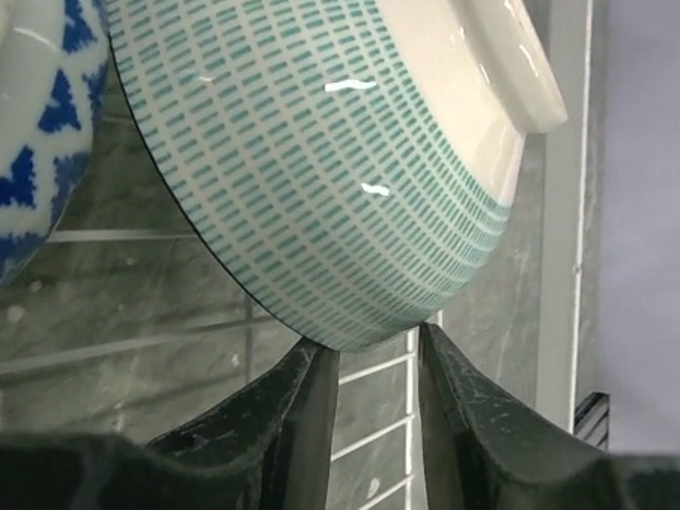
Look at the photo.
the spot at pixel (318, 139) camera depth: 9.6 cm
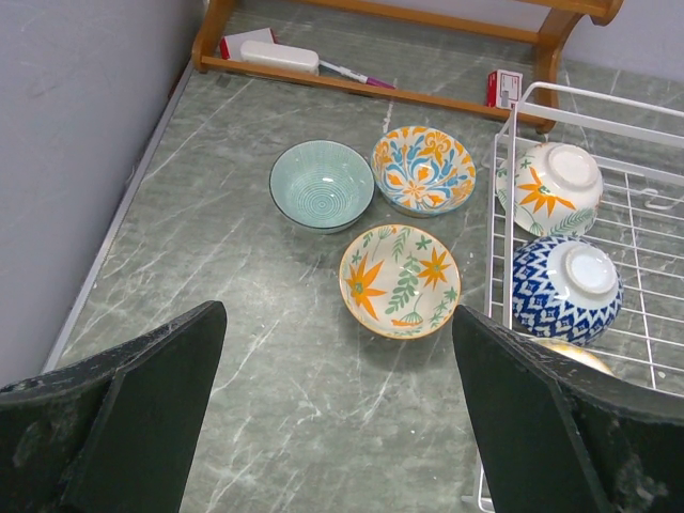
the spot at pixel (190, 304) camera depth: 43.9 cm
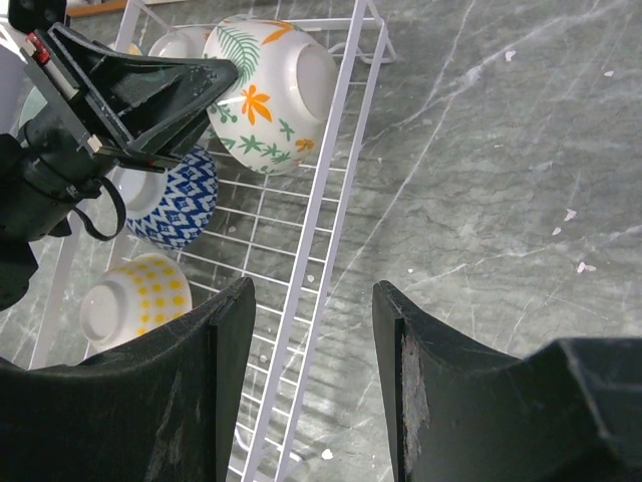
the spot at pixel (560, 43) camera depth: 32.2 cm
